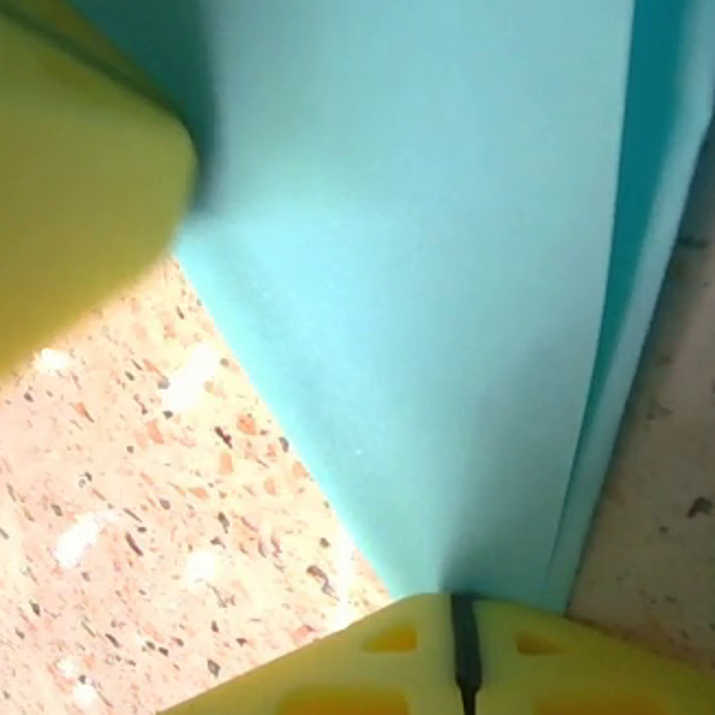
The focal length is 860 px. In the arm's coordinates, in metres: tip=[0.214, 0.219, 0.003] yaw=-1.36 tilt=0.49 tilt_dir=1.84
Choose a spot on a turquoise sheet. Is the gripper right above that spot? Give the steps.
Turquoise sheet: at (427, 14)
Where the gripper would land: (477, 637)
Offset right in the image ~ -0.002 m
Offset up in the image ~ 0.065 m
Image right, in the arm's axes = (cos(yaw), sin(yaw)) = (cos(-1.36), sin(-1.36)) = (0.209, -0.978)
Image up, in the arm's axes = (-sin(yaw), cos(yaw)) = (0.978, 0.209)
Move = offset right * image right + offset up * image up = -0.002 * (0.209, -0.978) + 0.065 * (0.978, 0.209) = (0.063, 0.016) m
Goal = tip + move = (0.214, 0.219) + (0.063, 0.016) = (0.277, 0.235) m
Distance to move = sqrt(0.063**2 + 0.016**2) = 0.065 m
Lined up (within 0.02 m)? 0.065 >= 0.02, so no
